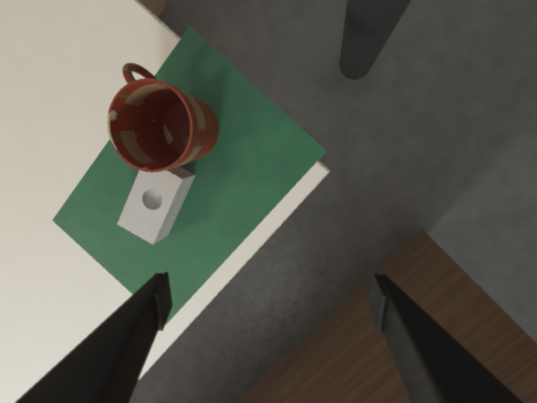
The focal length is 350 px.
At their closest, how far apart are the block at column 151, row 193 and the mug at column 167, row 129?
Around 1 centimeter.
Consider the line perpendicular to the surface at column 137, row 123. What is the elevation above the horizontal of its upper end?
Around 4 deg.
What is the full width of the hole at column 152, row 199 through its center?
Around 3 centimeters.
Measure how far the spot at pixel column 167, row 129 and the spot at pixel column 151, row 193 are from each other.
Around 9 centimeters.
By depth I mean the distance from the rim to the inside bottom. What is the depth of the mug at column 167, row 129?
Around 11 centimeters.
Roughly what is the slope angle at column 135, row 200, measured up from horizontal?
Around 0 deg.
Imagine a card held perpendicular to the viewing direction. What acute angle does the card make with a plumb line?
Around 76 deg.
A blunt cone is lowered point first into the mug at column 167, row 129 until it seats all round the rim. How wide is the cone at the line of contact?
Around 9 centimeters.
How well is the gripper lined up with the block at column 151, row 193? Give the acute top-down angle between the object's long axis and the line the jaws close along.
Around 63 deg.
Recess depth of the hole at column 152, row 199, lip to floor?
Around 1 centimeter.
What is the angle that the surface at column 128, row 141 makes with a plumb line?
Around 3 deg.
